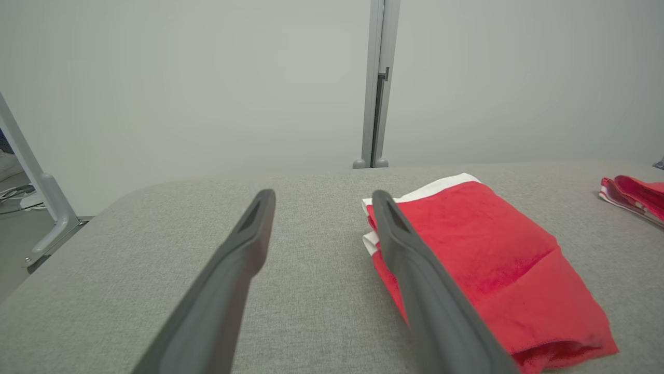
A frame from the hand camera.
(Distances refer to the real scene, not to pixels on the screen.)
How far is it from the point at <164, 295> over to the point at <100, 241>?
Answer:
16.5 cm
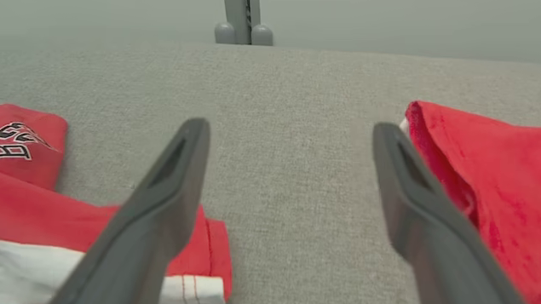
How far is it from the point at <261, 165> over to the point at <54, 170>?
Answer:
13.7 cm
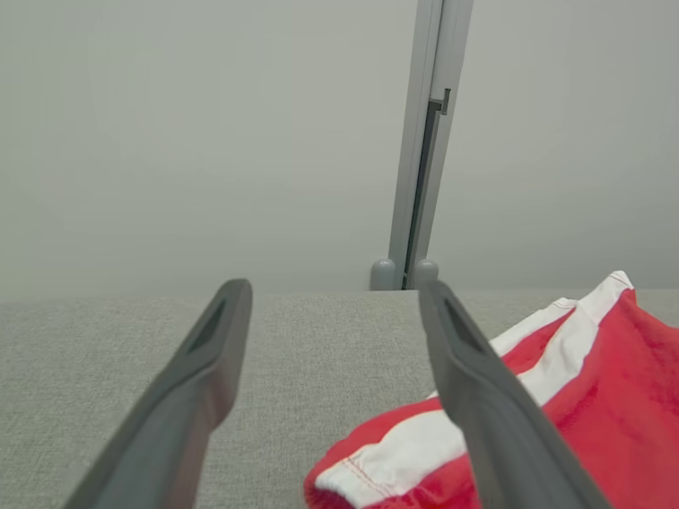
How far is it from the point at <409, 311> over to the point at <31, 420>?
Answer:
27.2 cm
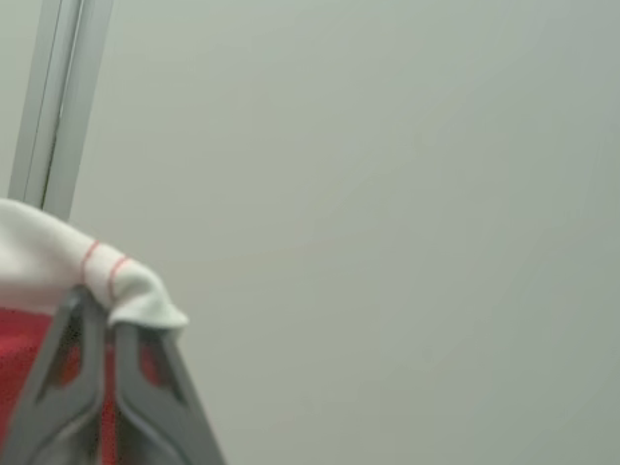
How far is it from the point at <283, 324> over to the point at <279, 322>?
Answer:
0.5 cm
